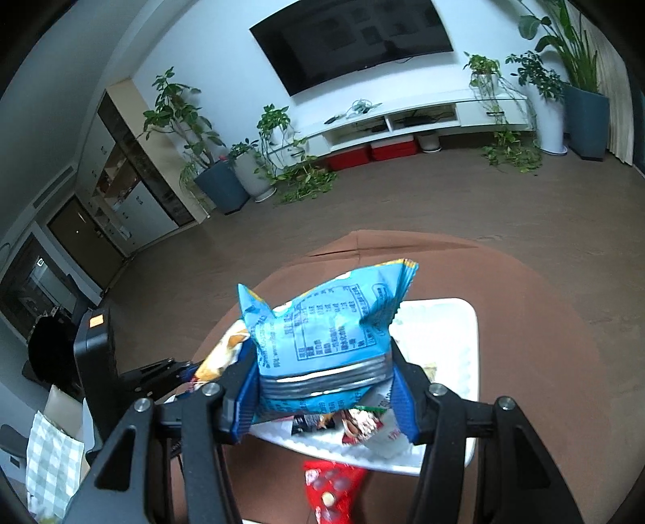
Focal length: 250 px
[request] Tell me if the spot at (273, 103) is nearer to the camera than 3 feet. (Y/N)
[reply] N.
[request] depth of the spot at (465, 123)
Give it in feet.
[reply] Approximately 3.8 feet.
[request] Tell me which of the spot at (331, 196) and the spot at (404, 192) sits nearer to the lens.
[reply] Going with the spot at (404, 192).
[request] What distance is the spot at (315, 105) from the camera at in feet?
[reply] About 5.4 feet.
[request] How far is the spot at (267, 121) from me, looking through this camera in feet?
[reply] Its depth is about 5.4 feet.
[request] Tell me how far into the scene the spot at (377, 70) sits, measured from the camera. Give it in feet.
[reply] The camera is 4.3 feet from the spot at (377, 70).
